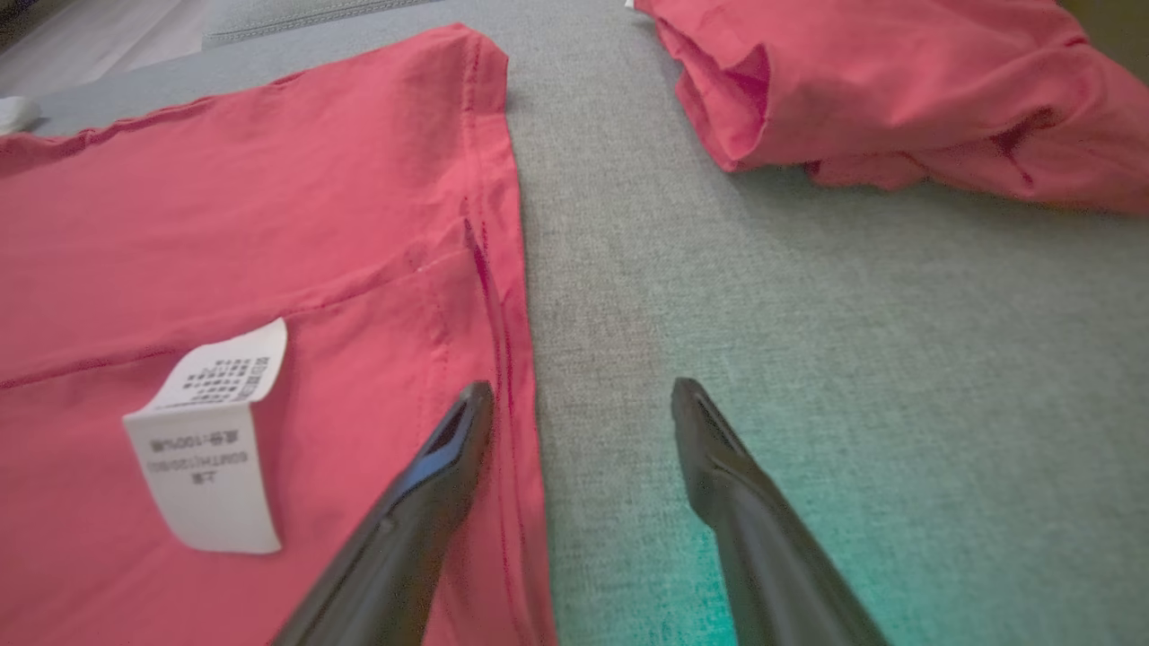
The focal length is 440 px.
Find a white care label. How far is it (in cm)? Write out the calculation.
Location: (193, 427)
Opposite edges: (128, 431), (255, 435)
Size in the image = √((255 − 128)² + (435 − 431)²) = 127 px
True size ≈ 2.6 cm
Distance from the camera = focal length × true size / size in the image = 440 × 2.6 / 127 = 9.0 cm
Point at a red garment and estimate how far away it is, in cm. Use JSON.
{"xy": [257, 205], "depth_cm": 15.0}
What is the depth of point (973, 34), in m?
0.138
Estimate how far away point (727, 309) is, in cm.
12.2
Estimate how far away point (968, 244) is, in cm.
12.9
